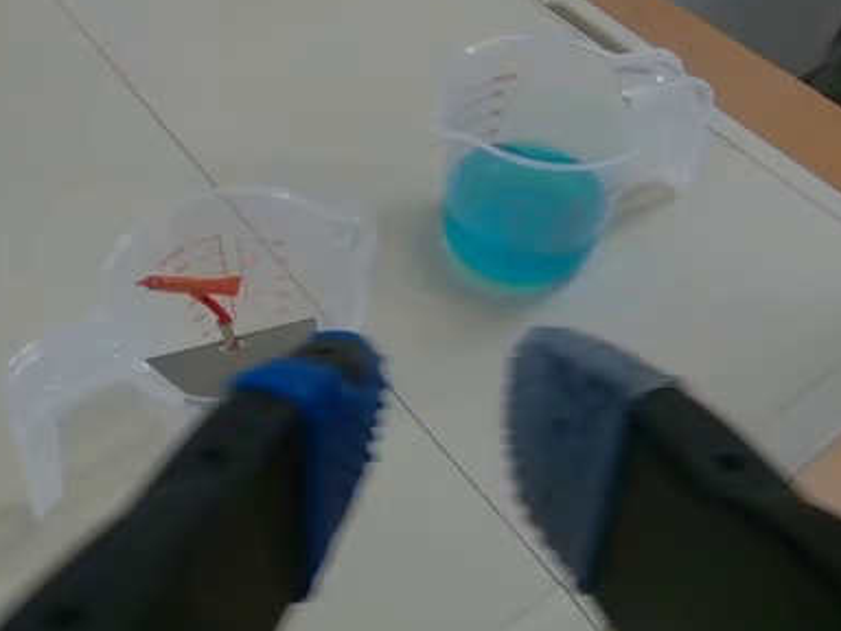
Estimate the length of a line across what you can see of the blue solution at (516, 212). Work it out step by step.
Real span ~ 7.3 cm
Endpoints: (446, 195), (599, 233)
Span in pixels = sqrt((599 - 446)**2 + (233 - 195)**2) = 158 px
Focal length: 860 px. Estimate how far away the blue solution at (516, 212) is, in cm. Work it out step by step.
Distance = focal length * real span / span in pixels = 860 * 7.3 / 158 = 39.7 cm
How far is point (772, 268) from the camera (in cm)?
42.4
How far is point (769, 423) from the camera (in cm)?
36.9
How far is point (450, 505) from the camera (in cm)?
34.3
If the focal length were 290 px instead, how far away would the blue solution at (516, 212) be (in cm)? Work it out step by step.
Distance = focal length * real span / span in pixels = 290 * 7.3 / 158 = 13.4 cm
